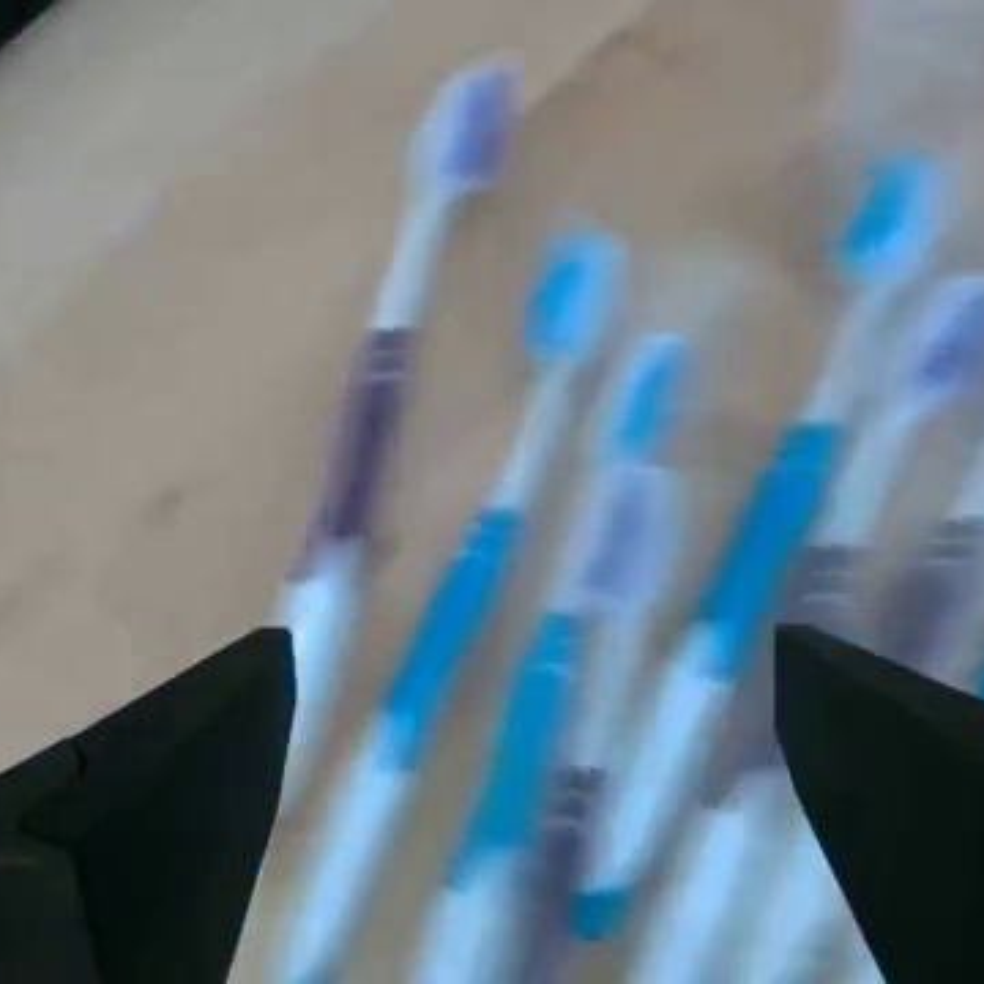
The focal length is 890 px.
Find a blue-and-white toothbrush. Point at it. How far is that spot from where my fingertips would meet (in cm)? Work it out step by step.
Where the fingertips would meet: pixel (526, 656), depth: about 11.0 cm
Blue-and-white toothbrush: pixel (895, 228), depth: about 19.8 cm
Forward = object depth - fingertip depth = 19.8 - 11.0 = 8.8 cm
Right of the fingertips: about 9.1 cm
Down from the fingertips: about -8.1 cm
Straight-line distance = sqrt(forward^2 + right^2 + down^2) = sqrt(8.8^2 + 9.1^2 + (-8.1)^2) = 15.0 cm
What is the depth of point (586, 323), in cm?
20.1
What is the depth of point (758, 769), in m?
0.18
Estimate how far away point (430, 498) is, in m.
0.20
